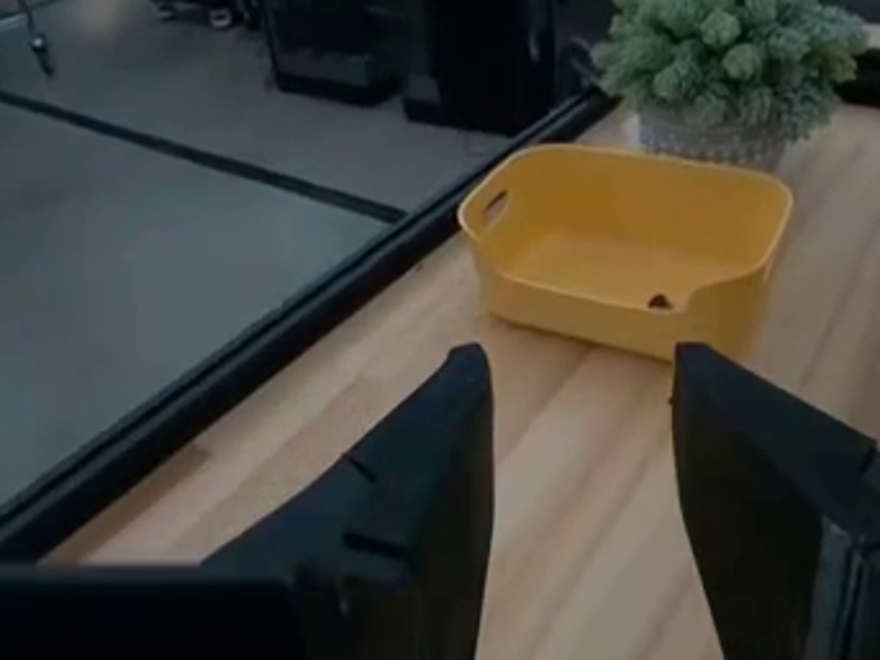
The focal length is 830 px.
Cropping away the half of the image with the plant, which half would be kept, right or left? Left.
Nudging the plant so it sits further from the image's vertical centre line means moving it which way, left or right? Right.
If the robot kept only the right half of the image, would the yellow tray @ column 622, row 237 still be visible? Yes.
